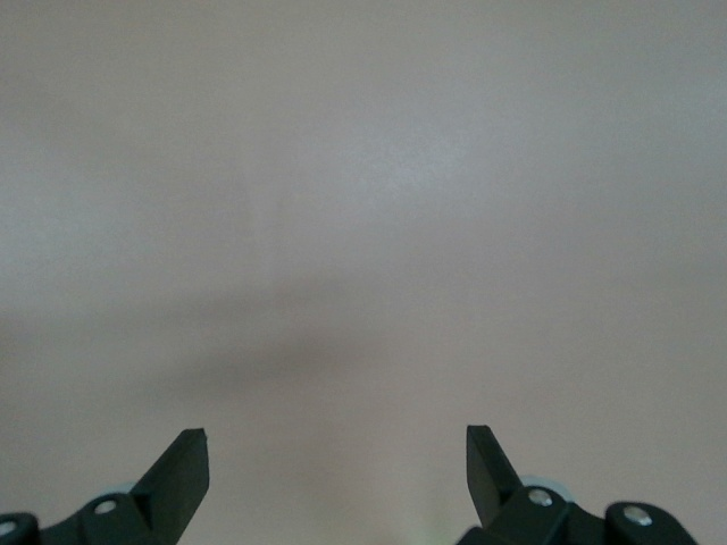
Prompt: how far away is the spot at 602,369 from the camera in this shot
I need it in mm. Leave out the unit.
Response: 652

Prompt: Tell me if the spot at 194,147 is nearer to the camera than 300 mm. Answer yes or no.
Response: no

Prompt: What distance is the spot at 674,69 from the camera at? I need it in mm. Leave out the unit.
Response: 594

Prompt: How far away does the spot at 15,361 sit from the point where this was shot? I need it in mm. Leave out the unit.
Response: 625

Prompt: the spot at 132,107 further than 400 mm from cam
Answer yes or no.
Response: yes

Prompt: Measure the straight-line distance from the spot at 194,147 to the spot at 674,69. I need it in mm. Leave out the unit.
Response: 661

Prompt: What's the distance from my viewpoint to the spot at 484,402? I need it in mm. Leave out the unit.
Response: 654

